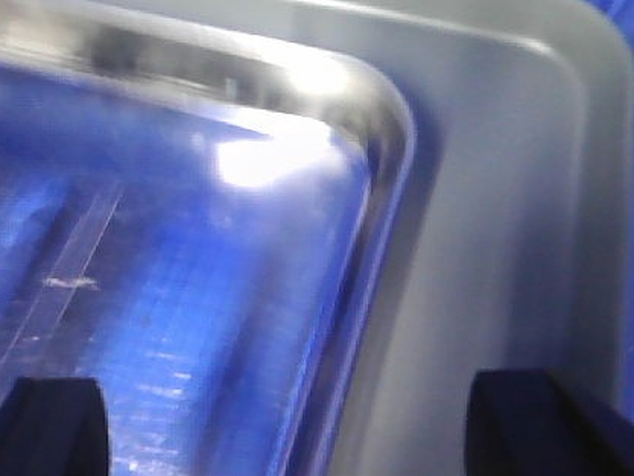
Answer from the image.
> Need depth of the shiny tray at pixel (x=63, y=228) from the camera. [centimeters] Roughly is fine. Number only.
22
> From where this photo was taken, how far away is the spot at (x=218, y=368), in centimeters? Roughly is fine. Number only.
22
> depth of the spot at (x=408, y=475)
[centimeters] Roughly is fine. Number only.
20
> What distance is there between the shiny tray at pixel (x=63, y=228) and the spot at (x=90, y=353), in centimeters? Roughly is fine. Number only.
4
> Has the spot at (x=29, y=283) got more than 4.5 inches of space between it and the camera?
yes
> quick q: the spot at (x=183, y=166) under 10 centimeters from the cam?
no
